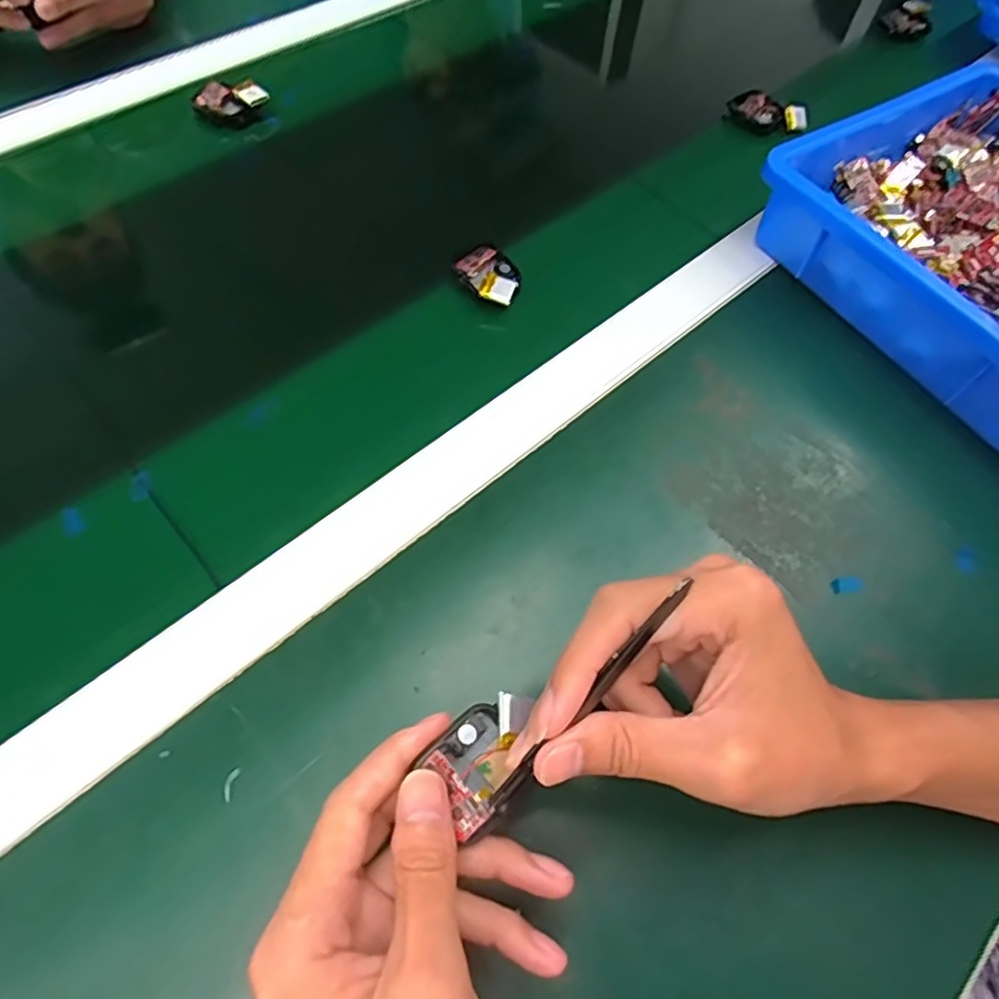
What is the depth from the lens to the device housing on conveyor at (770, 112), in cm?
54.4
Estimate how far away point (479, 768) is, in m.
0.232
